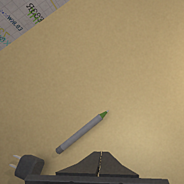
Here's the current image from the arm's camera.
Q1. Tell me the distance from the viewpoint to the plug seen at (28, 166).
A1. The distance between the lens and the plug seen at (28, 166) is 22.0 cm.

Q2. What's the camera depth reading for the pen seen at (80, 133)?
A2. From the viewpoint of this photo, the pen seen at (80, 133) is 22.9 cm away.

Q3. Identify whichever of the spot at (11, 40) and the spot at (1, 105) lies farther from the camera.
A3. Comparing how far the spot at (11, 40) and the spot at (1, 105) are from the camera, the farther is the spot at (11, 40).

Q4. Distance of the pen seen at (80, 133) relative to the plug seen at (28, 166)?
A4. The estimated distance from the pen seen at (80, 133) to the plug seen at (28, 166) is 7.7 cm.

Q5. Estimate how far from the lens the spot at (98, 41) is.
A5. The camera is separated from the spot at (98, 41) by 28.7 cm.

